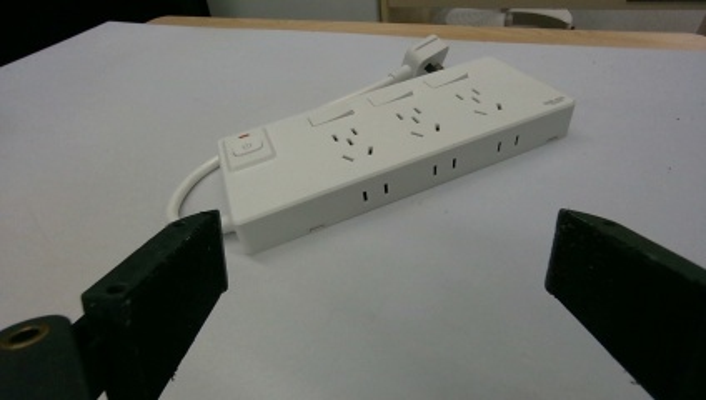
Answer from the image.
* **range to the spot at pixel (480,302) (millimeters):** 158
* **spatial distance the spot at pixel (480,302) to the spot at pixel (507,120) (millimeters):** 111
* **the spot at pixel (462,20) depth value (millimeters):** 1688
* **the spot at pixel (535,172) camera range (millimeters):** 212
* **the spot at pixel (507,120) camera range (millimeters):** 211
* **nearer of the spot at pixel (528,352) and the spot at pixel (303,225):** spot at pixel (528,352)
